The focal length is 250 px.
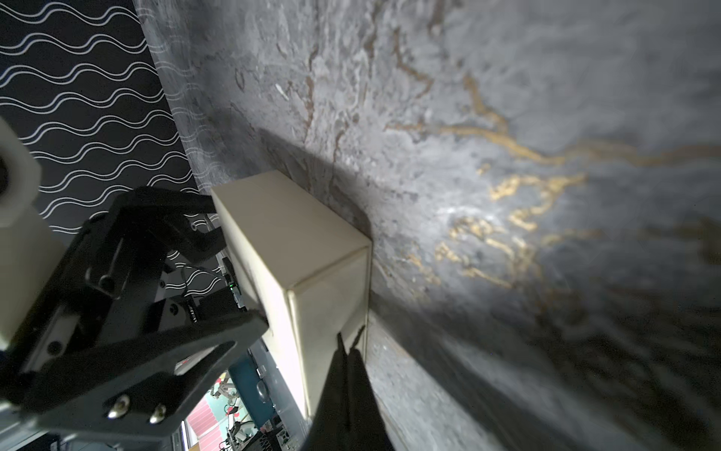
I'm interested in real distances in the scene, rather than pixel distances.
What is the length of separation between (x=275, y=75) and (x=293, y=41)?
0.021 meters

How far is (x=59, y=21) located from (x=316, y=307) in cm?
67.8

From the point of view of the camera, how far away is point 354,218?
3.73 inches

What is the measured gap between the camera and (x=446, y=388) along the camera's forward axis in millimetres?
84

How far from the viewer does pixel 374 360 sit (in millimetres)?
120

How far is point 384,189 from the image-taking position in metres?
0.077

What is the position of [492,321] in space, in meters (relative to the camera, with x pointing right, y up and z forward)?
(0.035, -0.023, 0.061)

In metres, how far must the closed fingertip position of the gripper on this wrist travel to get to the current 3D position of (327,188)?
0.064

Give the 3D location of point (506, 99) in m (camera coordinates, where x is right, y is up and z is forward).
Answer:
(0.028, 0.020, 0.044)

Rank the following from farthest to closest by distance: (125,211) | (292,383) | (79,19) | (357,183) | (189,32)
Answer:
(79,19), (189,32), (125,211), (292,383), (357,183)

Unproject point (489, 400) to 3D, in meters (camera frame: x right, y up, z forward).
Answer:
(0.039, -0.047, 0.070)

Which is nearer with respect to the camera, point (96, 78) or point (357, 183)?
point (357, 183)

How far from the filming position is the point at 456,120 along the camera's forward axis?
5.3 centimetres

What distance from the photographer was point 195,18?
0.559 ft

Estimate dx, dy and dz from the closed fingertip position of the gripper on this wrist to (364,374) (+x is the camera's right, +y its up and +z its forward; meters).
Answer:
(0.004, 0.006, -0.016)

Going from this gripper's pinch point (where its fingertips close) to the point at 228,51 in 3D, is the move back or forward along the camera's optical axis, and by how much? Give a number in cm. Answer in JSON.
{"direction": "forward", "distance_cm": 4.7}

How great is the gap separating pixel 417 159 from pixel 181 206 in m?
0.189

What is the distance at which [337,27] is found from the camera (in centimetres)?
7.1

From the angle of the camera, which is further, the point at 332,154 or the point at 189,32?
the point at 189,32

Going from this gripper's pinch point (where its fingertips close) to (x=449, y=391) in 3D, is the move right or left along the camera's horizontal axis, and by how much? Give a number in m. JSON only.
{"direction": "right", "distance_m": 0.032}

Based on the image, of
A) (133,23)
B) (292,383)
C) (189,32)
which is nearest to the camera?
(292,383)

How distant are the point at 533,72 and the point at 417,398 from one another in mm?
108

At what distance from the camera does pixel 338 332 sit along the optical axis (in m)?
0.100

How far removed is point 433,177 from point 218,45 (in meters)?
0.162

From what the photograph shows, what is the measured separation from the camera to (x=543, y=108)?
4.1 centimetres

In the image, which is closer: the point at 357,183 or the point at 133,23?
the point at 357,183

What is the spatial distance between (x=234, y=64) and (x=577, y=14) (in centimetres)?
15.2
